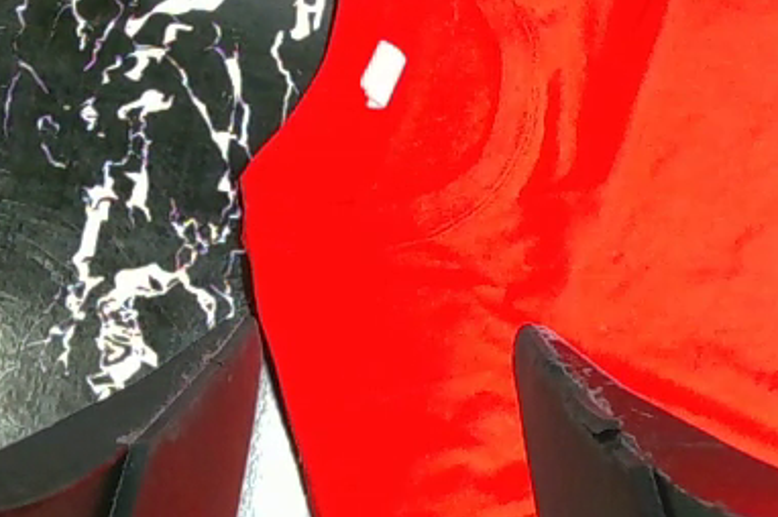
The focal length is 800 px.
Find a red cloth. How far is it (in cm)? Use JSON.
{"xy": [711, 129], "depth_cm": 44.0}
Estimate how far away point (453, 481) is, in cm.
36.5
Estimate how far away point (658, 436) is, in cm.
9.1
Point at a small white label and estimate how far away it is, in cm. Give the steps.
Location: (385, 68)
Edge pixels: (368, 105), (394, 47)
Size in the image = √((394 − 368)² + (105 − 47)²) = 64 px
Physical size ≈ 3.2 cm
Distance = focal length × physical size / size in the image = 800 × 3.2 / 64 = 40.0 cm
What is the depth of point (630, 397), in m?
0.10
